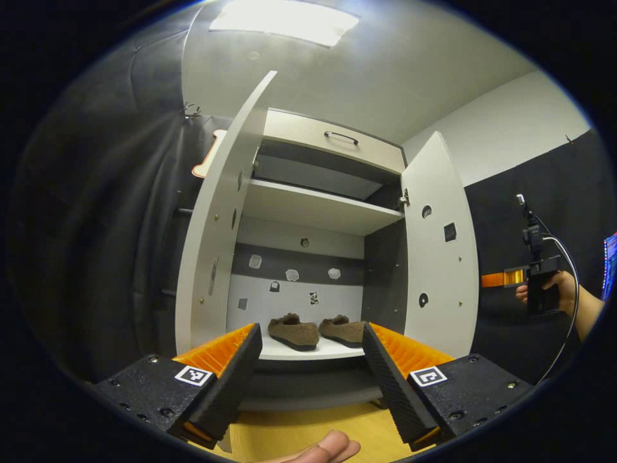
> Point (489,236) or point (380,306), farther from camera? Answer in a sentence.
Of point (489,236) and point (380,306), the one farther from the camera is point (489,236).
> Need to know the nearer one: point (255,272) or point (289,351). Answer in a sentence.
Comparing point (255,272) with point (289,351), the nearer to the camera is point (289,351).
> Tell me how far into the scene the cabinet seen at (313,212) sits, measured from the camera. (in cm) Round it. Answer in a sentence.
The scene depth at the cabinet seen at (313,212) is 63 cm.
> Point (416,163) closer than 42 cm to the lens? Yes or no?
no
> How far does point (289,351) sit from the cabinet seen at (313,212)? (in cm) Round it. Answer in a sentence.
The Euclidean distance from the cabinet seen at (313,212) to point (289,351) measures 45 cm.
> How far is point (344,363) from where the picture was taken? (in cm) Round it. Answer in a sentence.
Point (344,363) sits 61 cm from the camera.
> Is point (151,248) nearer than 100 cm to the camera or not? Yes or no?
yes
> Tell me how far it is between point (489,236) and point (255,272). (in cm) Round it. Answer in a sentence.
Measured point to point, point (489,236) and point (255,272) are 119 cm apart.
